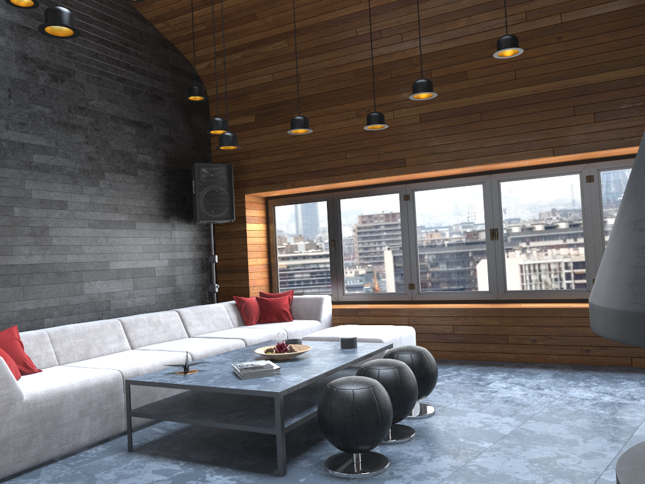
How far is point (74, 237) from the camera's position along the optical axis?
5.37 meters

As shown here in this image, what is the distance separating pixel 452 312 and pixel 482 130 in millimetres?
1862

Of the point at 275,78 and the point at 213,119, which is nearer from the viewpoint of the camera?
the point at 213,119

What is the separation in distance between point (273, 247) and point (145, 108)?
7.64 feet

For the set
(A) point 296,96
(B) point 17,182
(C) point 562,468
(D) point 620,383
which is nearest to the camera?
(C) point 562,468

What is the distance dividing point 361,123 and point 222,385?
12.8ft

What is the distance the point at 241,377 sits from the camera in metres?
3.24

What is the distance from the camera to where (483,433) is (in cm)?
337

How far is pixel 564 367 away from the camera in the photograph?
5091 millimetres

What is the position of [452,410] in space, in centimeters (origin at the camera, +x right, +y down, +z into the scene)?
(91, 118, 390)

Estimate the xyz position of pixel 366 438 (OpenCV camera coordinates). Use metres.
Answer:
(0.22, 0.99, 2.80)

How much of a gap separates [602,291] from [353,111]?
501cm

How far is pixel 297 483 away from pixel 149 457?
1006mm

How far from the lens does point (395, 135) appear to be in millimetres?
6042

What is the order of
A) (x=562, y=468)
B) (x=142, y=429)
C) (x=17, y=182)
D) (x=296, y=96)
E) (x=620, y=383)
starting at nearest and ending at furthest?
1. (x=562, y=468)
2. (x=142, y=429)
3. (x=620, y=383)
4. (x=17, y=182)
5. (x=296, y=96)

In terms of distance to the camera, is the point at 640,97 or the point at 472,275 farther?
the point at 472,275

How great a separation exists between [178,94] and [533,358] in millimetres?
4964

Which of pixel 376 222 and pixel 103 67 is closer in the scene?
pixel 103 67

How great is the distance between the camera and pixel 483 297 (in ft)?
19.8

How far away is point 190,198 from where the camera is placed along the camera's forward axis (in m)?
6.85

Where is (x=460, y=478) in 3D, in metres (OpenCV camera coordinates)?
(0.67, 1.16, 2.73)

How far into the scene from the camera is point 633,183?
5.17 ft

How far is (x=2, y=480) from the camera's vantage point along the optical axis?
119 inches
